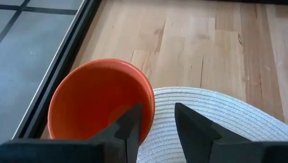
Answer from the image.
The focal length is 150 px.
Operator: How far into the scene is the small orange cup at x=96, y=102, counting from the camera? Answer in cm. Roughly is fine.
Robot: roughly 14 cm
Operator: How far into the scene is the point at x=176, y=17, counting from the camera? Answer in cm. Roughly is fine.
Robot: roughly 27 cm
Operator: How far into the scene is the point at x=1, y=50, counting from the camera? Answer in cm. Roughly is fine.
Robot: roughly 137 cm
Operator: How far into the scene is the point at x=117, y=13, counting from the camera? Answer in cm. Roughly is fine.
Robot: roughly 29 cm
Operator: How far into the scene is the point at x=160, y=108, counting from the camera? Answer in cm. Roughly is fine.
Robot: roughly 20 cm
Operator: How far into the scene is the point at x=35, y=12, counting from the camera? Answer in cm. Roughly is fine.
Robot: roughly 156 cm
